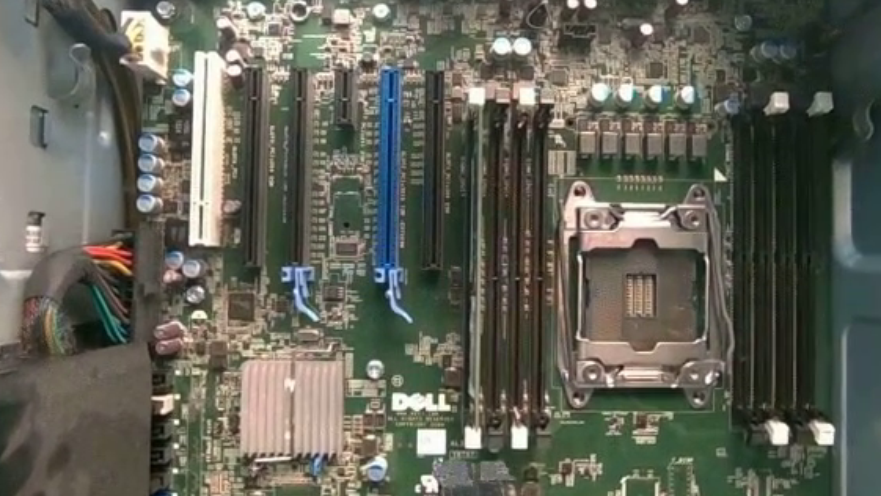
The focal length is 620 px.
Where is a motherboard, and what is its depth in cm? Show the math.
Pixel: (460, 215)
Edges: (166, 284), (823, 273)
Apparent span = √((823 − 166)² + (284 − 273)²) = 657 px
True span ≈ 30.7 cm
Distance = focal length × true span ÷ apparent span = 620 × 30.7 ÷ 657 = 29.0 cm
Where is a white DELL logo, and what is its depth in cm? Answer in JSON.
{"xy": [435, 404], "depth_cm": 28.6}
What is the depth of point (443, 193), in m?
0.287
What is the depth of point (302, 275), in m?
0.272
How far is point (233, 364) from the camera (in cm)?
28.5
